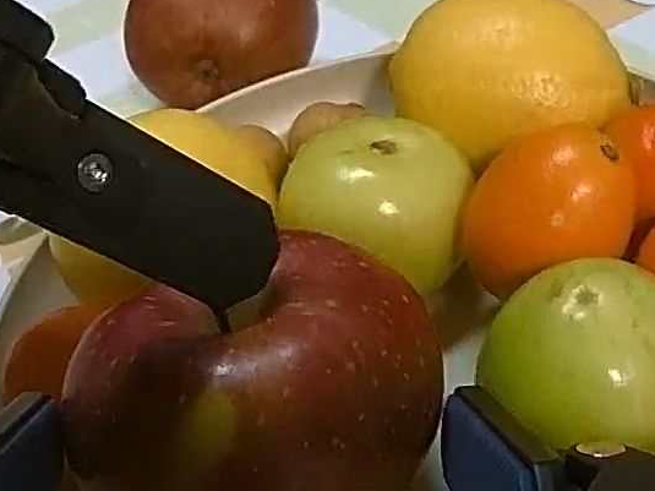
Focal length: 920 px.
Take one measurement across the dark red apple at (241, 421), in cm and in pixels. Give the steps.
Real size ≈ 6.0 cm
Opposite edges: (81, 484), (439, 345)
Size in the image = √((439 - 81)² + (484 - 345)²) = 384 px
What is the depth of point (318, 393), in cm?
12.5
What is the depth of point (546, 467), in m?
0.10
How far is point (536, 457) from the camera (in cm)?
10.2
